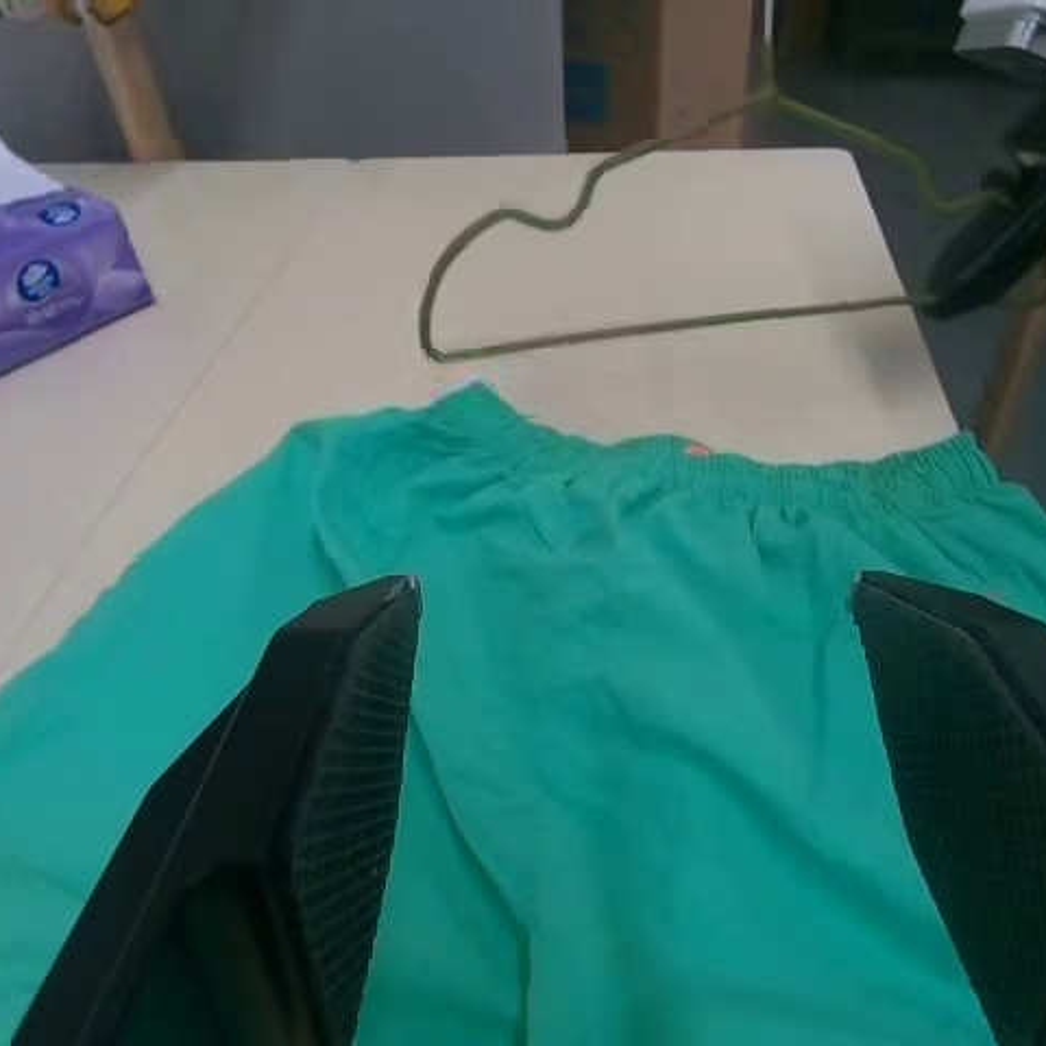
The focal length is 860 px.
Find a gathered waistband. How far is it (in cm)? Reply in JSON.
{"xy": [914, 480], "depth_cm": 33.7}
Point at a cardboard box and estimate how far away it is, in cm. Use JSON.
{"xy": [652, 66], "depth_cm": 114.9}
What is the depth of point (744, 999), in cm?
20.2
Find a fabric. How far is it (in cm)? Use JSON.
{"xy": [652, 848], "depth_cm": 23.5}
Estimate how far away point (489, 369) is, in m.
0.444
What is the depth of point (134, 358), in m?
0.477
